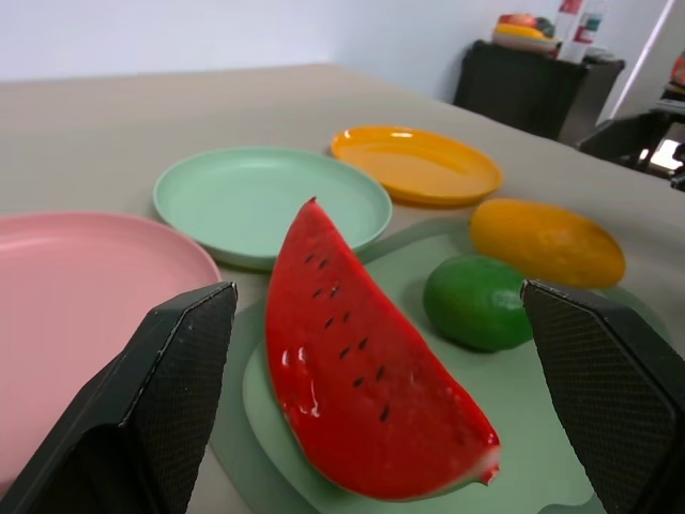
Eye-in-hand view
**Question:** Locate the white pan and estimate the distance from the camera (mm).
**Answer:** The camera can't see the white pan from here.

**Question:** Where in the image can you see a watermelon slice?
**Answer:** (364, 375)

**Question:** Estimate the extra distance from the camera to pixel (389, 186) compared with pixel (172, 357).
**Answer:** approximately 342 millimetres

